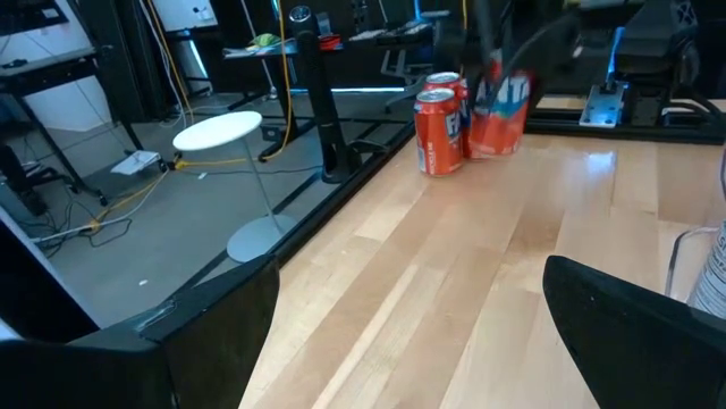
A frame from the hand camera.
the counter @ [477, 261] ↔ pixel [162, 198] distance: 3.08 m
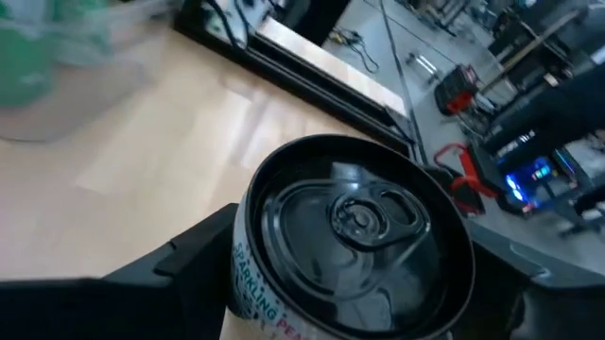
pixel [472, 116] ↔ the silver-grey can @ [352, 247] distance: 4.09 m
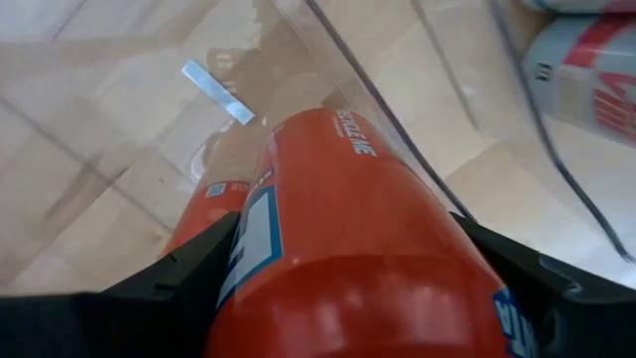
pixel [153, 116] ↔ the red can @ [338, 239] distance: 0.16 m
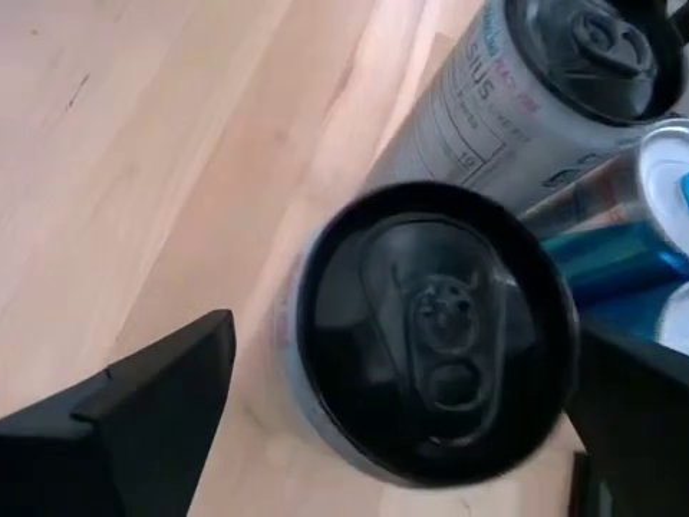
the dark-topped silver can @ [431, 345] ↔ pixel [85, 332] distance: 0.18 m
